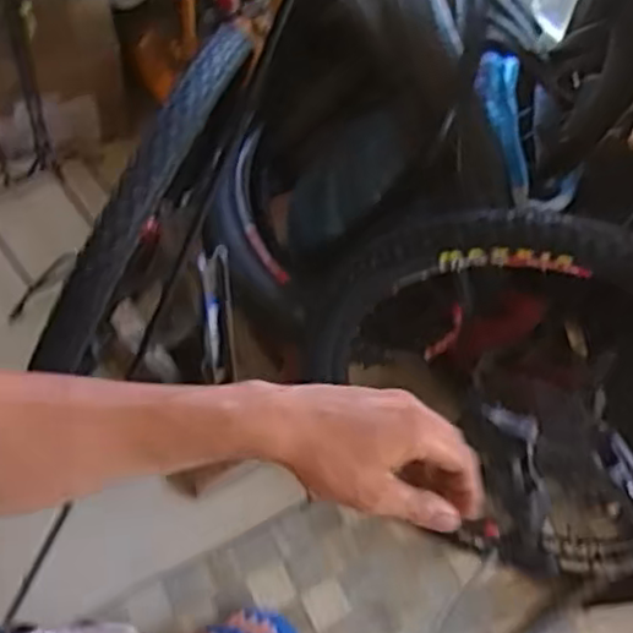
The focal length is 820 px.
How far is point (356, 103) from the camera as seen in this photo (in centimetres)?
156.3

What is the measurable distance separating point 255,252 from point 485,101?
48.9 cm

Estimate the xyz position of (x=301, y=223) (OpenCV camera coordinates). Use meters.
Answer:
(-0.029, -0.186, 1.624)

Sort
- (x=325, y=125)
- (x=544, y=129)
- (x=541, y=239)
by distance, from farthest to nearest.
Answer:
(x=325, y=125) > (x=544, y=129) > (x=541, y=239)

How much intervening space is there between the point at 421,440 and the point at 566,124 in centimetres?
82.8

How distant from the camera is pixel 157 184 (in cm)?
103.7

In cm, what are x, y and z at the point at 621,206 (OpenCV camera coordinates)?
(40.5, -14.7, 108.3)

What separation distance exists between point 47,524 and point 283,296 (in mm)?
492

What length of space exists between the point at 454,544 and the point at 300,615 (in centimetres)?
29.3

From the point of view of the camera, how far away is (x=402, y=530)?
59.67 inches

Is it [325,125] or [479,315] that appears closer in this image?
[479,315]

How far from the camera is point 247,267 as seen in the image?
1397 millimetres

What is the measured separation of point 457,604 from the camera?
1440mm

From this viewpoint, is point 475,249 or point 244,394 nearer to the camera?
point 244,394

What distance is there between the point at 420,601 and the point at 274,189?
810mm

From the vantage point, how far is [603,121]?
114.0cm

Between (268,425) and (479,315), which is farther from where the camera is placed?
(479,315)

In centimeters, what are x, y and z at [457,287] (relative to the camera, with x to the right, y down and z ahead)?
(20.7, -4.5, 120.9)

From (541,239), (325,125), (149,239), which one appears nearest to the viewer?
(541,239)

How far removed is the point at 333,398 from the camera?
1.708 ft

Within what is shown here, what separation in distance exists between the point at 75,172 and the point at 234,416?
1.547 metres

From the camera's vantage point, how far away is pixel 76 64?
5.686 ft

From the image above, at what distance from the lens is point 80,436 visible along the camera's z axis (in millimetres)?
484
